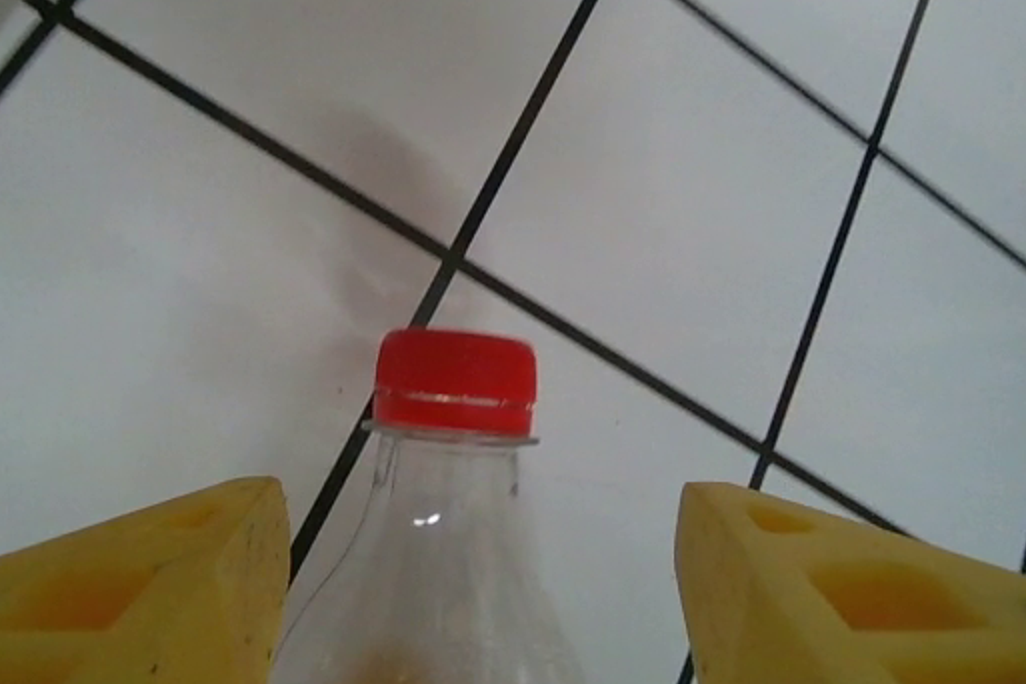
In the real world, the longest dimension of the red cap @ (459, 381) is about 29 millimetres.
